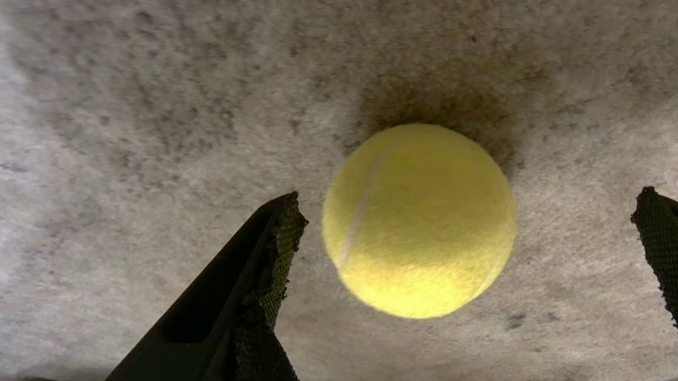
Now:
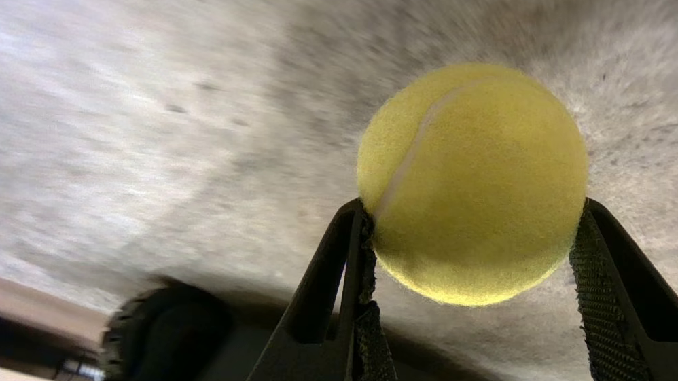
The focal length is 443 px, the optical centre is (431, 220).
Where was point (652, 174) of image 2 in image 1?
[576, 177]
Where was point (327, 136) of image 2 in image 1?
[143, 175]
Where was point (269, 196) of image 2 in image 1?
[109, 265]
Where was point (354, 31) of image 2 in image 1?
[102, 5]
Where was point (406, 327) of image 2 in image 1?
out of view
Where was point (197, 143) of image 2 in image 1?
out of view
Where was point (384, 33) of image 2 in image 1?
[146, 3]
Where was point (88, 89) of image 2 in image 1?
out of view
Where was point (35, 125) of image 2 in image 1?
out of view
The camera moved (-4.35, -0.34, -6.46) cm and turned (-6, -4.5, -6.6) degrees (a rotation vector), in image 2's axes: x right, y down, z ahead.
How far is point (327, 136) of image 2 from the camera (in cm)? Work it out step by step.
Match in image 1: (143, 175)
Lens distortion: small
Corrected for the turn = (143, 175) rotated by (6, 4.5, 6.6) degrees = (195, 100)
Shift in x = 195 - 327 = -132 px
Pixels from centre = 195 - 431 = -236 px
Depth = (focal length * move right - pixels from centre * move ahead) / shift = (443 * (-4.35) - (-236) * (-6.46)) / (-132) = (-1927.05 - 1524.56) / (-132) = -3451.61 / (-132) = 26.1 cm
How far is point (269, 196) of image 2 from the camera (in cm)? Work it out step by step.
Match in image 1: (109, 265)
Lens distortion: small
Corrected for the turn = (109, 265) rotated by (6, 4.5, 6.6) degrees = (159, 184)
Shift in x = 159 - 269 = -110 px
Pixels from centre = 159 - 431 = -272 px
Depth = (focal length * move right - pixels from centre * move ahead) / shift = (443 * (-4.35) - (-272) * (-6.46)) / (-110) = (-1927.05 - 1757.12) / (-110) = -3684.17 / (-110) = 33.5 cm
